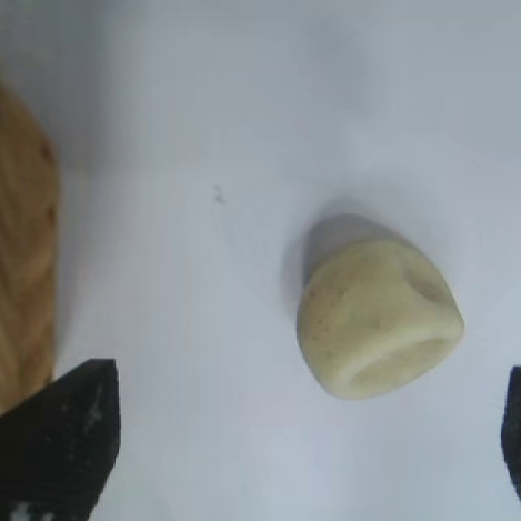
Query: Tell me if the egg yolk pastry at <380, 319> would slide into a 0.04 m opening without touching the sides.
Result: No.
